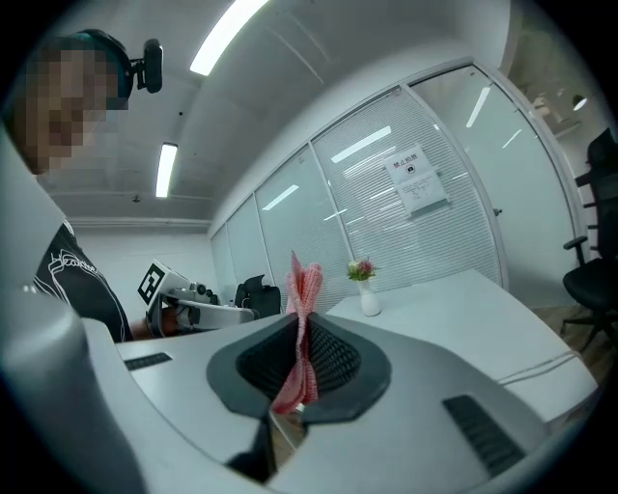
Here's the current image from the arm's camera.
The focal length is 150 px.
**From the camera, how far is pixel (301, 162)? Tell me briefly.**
It's 160 centimetres away.

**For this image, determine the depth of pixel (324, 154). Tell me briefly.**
Roughly 140 centimetres from the viewpoint.

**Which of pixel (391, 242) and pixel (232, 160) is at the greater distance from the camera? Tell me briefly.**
Pixel (232, 160), it's more distant.

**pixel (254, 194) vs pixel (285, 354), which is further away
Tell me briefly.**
Pixel (254, 194), I'd say.

